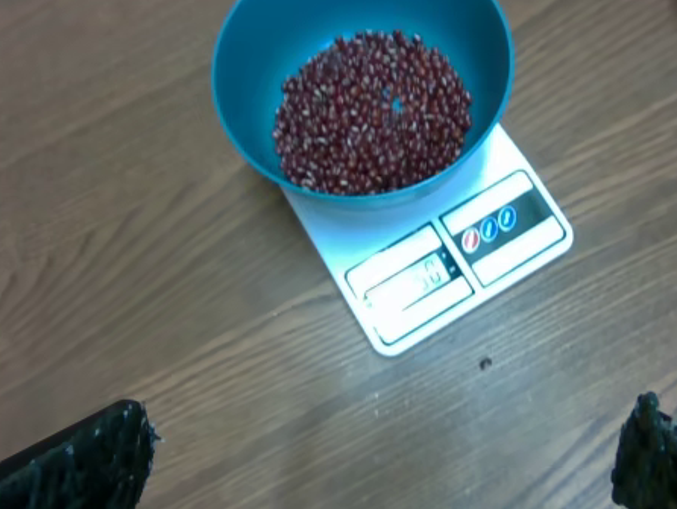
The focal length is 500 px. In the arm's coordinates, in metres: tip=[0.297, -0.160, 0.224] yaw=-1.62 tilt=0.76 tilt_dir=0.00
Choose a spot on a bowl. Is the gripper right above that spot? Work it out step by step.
Bowl: pixel (252, 41)
Where the gripper would land: (408, 416)
Gap right in the picture ~ -0.092 m
Gap up in the picture ~ 0.217 m
Picture right, in the arm's axes = (cos(yaw), sin(yaw)) = (cos(-1.62), sin(-1.62)) = (-0.049, -0.999)
Picture up, in the arm's axes = (-sin(yaw), cos(yaw)) = (0.999, -0.049)
Move = gap right * picture right + gap up * picture up = -0.092 * (-0.049, -0.999) + 0.217 * (0.999, -0.049) = (0.221, 0.081) m
Target = tip + move = (0.297, -0.160) + (0.221, 0.081) = (0.518, -0.079) m
Length of the move = sqrt(0.221**2 + 0.081**2) = 0.235 m
Lined up (within 0.02 m)? 0.235 >= 0.02, so no
